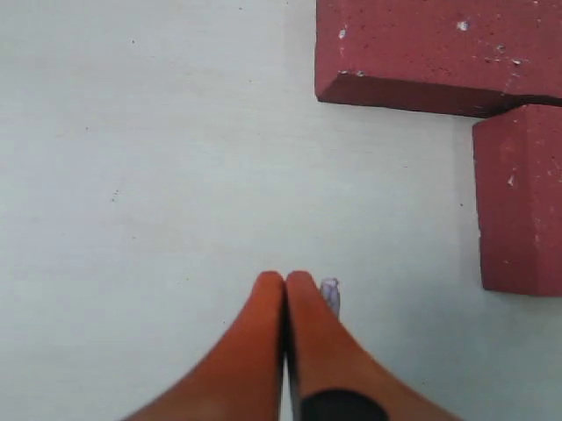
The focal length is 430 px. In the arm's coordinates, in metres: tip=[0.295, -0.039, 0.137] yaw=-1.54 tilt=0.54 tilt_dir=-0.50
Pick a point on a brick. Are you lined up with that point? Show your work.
Brick: pixel (518, 144)
Spot straight below the gripper: (210, 267)
Error right in the picture ≈ 0.187 m
Error up in the picture ≈ 0.078 m
Picture right, in the arm's axes = (cos(yaw), sin(yaw)) = (cos(-1.54), sin(-1.54)) = (0.031, -1.000)
Picture up, in the arm's axes = (-sin(yaw), cos(yaw)) = (1.000, 0.031)
Move = error right × picture right + error up × picture up = 0.187 × (0.031, -1.000) + 0.078 × (1.000, 0.031) = (0.084, -0.185) m
New position = tip + move = (0.295, -0.039) + (0.084, -0.185) = (0.379, -0.224) m
Distance to move = √(0.084² + (-0.185)²) = 0.203 m
Lined up (within 0.02 m)? 0.203 ≥ 0.02, so no
